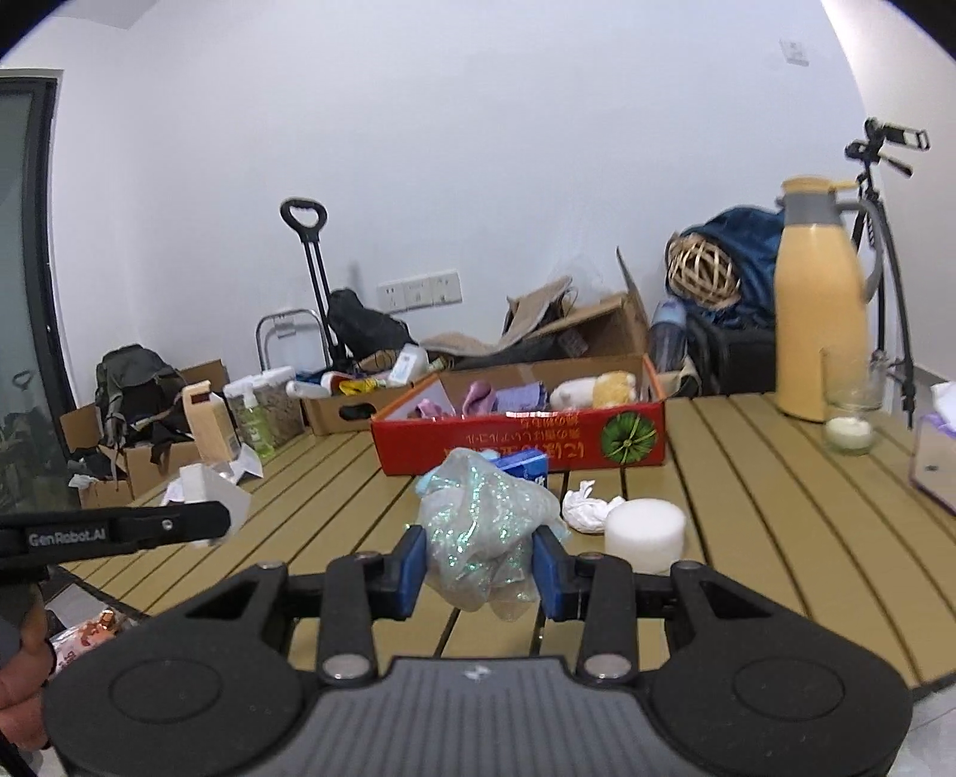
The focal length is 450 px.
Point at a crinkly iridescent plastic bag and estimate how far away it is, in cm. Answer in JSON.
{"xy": [479, 516], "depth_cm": 13.5}
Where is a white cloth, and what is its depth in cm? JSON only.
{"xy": [585, 513], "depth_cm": 34.5}
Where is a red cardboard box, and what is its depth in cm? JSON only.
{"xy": [579, 438], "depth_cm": 43.8}
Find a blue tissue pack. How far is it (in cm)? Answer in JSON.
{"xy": [529, 465], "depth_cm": 38.3}
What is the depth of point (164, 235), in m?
1.333
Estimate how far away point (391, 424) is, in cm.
49.3
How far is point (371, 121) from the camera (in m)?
1.067
